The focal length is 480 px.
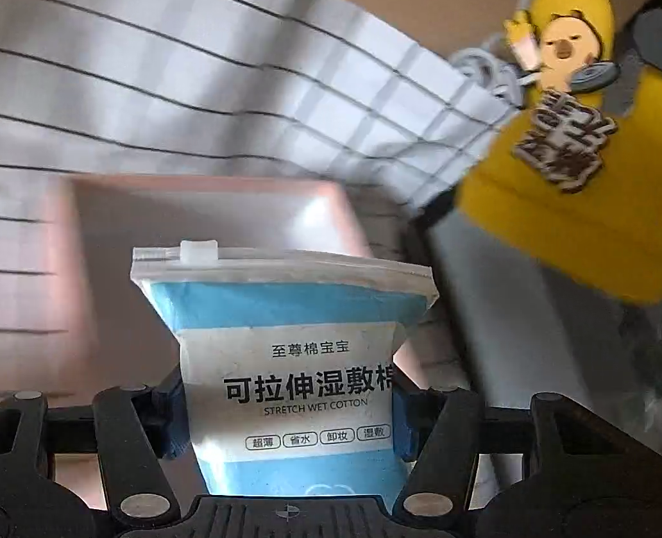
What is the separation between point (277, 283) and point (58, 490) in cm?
7.6

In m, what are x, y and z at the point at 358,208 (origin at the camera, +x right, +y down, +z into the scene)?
(0.024, -0.053, 0.415)

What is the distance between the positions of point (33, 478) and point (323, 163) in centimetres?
36.9

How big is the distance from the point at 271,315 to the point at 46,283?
0.185 meters

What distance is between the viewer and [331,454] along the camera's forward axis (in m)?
0.116

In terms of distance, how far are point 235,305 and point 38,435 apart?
59 mm

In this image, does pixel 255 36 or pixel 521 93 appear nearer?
pixel 255 36

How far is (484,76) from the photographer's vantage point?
35.3 centimetres

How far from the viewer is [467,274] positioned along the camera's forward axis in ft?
1.302

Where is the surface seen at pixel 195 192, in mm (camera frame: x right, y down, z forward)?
(-89, -51, 308)

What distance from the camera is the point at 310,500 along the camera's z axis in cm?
6.5

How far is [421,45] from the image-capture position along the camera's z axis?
13.81 inches

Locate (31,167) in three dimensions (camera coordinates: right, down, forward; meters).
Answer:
(-0.191, -0.064, 0.260)

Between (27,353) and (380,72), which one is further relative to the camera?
(380,72)

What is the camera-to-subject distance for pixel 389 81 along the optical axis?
1.190 feet

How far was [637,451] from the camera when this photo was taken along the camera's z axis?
0.069 m

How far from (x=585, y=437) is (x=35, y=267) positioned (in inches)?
10.61

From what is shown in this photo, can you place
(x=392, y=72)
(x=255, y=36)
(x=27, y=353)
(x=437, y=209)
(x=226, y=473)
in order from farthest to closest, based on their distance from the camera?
(x=437, y=209)
(x=392, y=72)
(x=255, y=36)
(x=27, y=353)
(x=226, y=473)

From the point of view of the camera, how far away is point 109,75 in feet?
0.870

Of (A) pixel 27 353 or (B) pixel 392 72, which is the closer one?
(A) pixel 27 353

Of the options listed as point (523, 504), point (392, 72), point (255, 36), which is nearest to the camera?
point (523, 504)

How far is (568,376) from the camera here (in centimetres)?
32.2

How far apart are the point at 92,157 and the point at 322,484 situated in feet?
0.878
